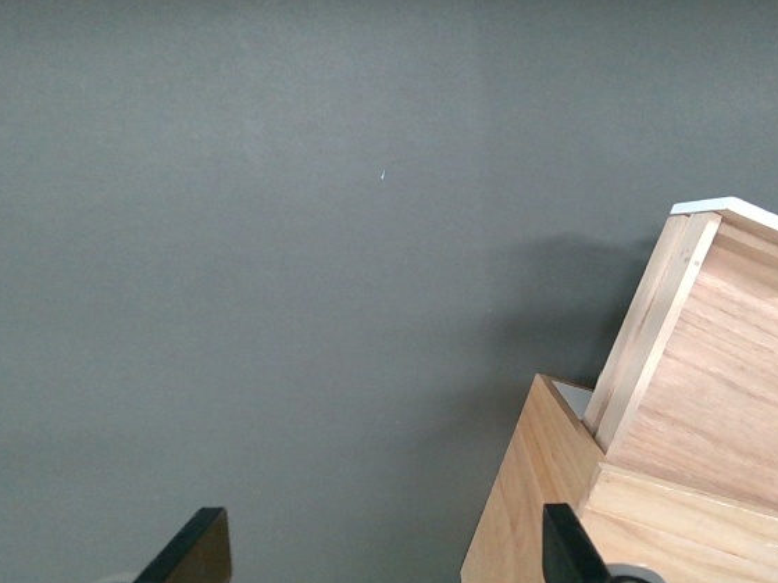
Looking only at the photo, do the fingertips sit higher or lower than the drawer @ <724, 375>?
Lower.
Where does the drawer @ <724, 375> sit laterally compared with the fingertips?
Right: 10.3 inches.
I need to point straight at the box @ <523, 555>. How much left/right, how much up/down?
Right: 3.7 inches and down: 5.7 inches.
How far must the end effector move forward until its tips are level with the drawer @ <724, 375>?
11.1 inches.
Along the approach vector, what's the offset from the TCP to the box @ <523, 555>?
10.7 inches.
